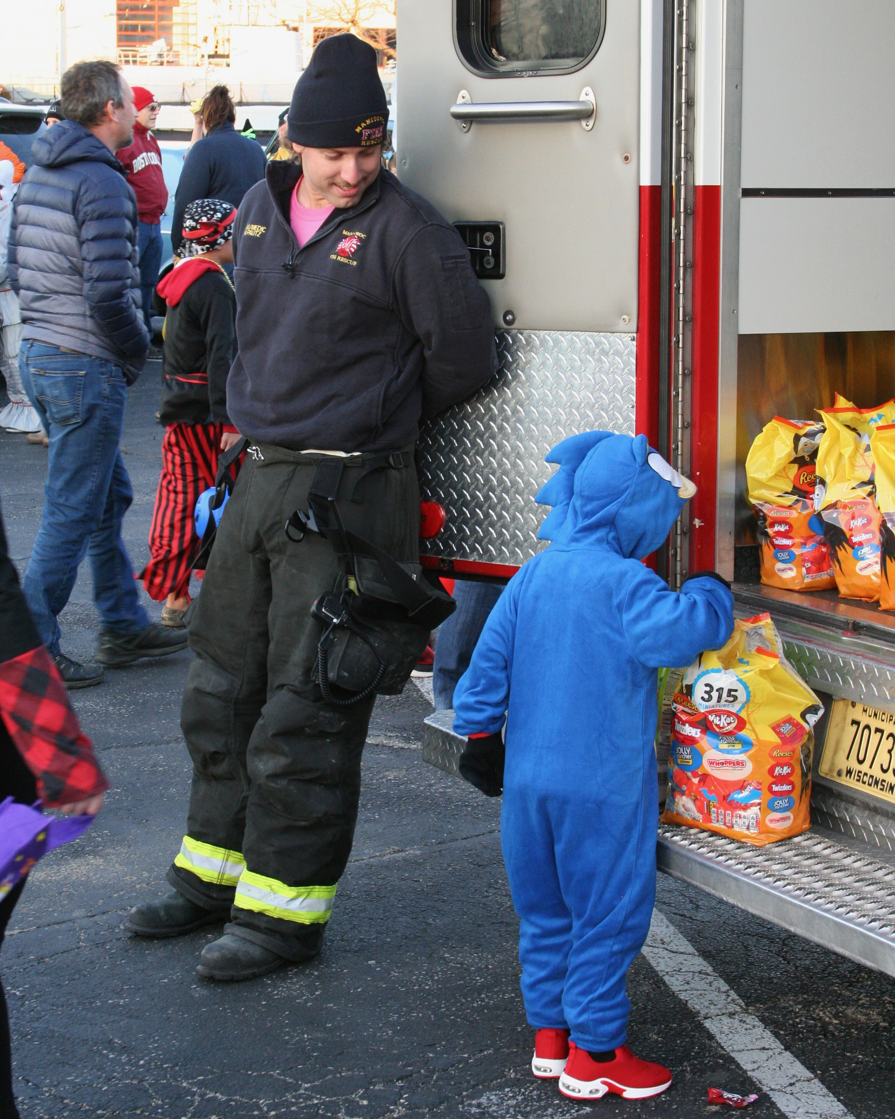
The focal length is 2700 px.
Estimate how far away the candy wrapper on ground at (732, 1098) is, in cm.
579.3
